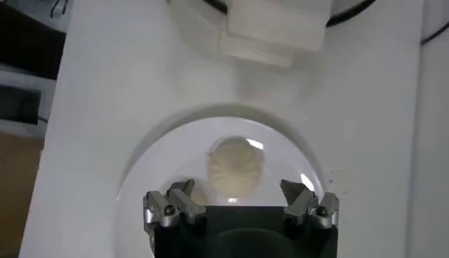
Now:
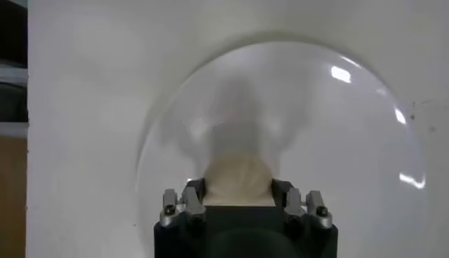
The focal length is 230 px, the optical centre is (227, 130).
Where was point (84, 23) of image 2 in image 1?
[95, 79]
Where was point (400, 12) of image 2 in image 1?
[330, 102]
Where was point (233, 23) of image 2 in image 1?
[205, 94]
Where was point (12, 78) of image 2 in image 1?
[23, 83]
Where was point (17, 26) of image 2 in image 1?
[37, 43]
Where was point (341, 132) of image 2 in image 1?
[274, 185]
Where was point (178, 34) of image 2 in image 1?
[163, 96]
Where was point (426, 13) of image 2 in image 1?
[349, 105]
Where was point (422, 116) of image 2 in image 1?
[338, 181]
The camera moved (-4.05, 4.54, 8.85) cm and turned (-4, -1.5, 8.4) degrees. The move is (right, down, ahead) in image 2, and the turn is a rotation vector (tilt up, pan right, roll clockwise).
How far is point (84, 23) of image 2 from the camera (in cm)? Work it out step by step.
Same point in image 1: (95, 79)
Lens distortion: small
Corrected for the turn = (95, 79) rotated by (4, 1.5, -8.4) degrees = (94, 82)
Disparity in y = 82 - 23 = 59 px
Pixels from centre = 82 - 130 = -48 px
Depth = (focal length · move down - pixels from centre · move ahead) / disparity = (230 · 4.54 - (-48) · 8.85) / 59 = (1044.2 - (-424.8)) / 59 = 1469 / 59 = 24.9 cm
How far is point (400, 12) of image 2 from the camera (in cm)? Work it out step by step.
Same point in image 1: (330, 102)
Lens distortion: small
Corrected for the turn = (330, 102) rotated by (4, 1.5, -8.4) degrees = (332, 69)
Disparity in x = 332 - 400 = -68 px
Pixels from centre = 332 - 227 = 105 px
Depth = (focal length · move right - pixels from centre · move ahead) / disparity = (230 · (-4.05) - 105 · 8.85) / (-68) = (-931.5 - 929.25) / (-68) = -1860.75 / (-68) = 27.4 cm
